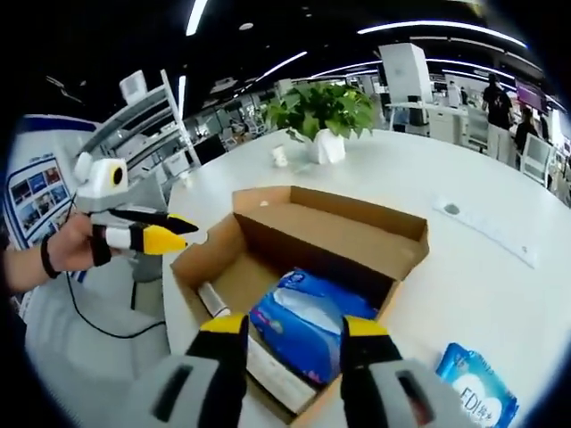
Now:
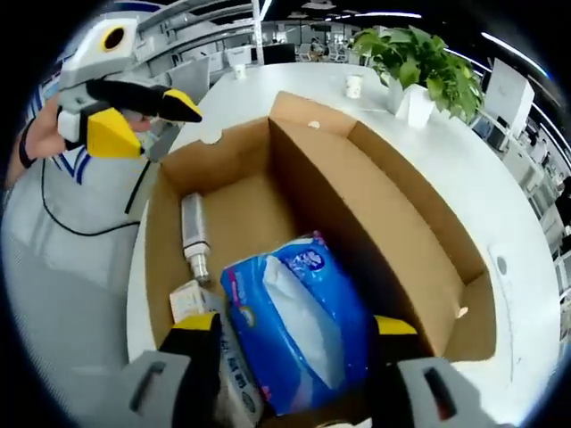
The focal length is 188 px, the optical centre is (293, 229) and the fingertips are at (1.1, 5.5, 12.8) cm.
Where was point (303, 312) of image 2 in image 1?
[309, 308]
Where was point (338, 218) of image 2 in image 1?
[308, 253]
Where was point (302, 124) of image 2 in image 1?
[257, 207]
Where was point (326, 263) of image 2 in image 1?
[307, 276]
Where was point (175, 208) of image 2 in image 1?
[196, 296]
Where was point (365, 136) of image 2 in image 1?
[302, 195]
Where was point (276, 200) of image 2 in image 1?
[261, 265]
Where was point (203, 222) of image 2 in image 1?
[220, 297]
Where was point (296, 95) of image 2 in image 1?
[244, 189]
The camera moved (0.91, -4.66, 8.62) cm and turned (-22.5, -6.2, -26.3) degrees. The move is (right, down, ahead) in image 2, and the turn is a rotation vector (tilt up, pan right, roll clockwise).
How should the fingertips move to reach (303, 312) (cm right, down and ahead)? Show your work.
Same point in image 1: (309, 308)
Lens distortion: small
Without the rotation = (309, 308) rotated by (22.5, 6.2, 26.3) degrees = (309, 236)
Disparity in y = 236 − 312 = -76 px
Pixels from centre = 236 − 229 = 7 px
Depth = (focal length × move down − pixels from centre × move ahead) / disparity = (188 × (-4.66) − 7 × 8.62) / (-76) = (-876.08 − 60.34) / (-76) = -936.42 / (-76) = 12.3 cm
Right of the camera ≈ 0.7 cm
Down from the camera ≈ 5.9 cm
Offset = (right, down, depth) − fingertips = (0.7, 5.9, 12.3) − (1.1, 5.5, 12.8) = (-0.4, 0.4, -0.5) cm
Between the fingers? yes
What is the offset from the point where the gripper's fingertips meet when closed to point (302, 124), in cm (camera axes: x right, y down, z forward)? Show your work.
Same point in image 1: (257, 207)
Lens distortion: too large to triangulate
Depth ≈ 23.3 cm
Right of the camera ≈ 1.3 cm
Down from the camera ≈ -14.6 cm
Offset = (right, down, depth) − fingertips = (1.3, -14.6, 23.3) − (1.1, 5.5, 12.8) = (0.2, -20.1, 10.5) cm
Between the fingers? no
